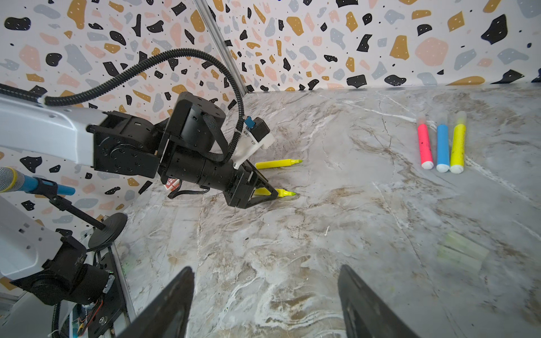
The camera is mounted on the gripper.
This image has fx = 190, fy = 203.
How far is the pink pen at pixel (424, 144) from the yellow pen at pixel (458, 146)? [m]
0.042 metres

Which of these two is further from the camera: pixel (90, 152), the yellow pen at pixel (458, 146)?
the yellow pen at pixel (458, 146)

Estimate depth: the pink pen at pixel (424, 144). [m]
0.330 metres

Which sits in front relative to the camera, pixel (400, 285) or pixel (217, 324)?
pixel (400, 285)

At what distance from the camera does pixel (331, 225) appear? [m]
0.317 metres

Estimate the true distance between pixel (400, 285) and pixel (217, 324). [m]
0.261 metres

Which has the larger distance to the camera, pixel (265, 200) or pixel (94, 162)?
pixel (265, 200)

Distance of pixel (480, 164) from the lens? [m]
0.285 metres

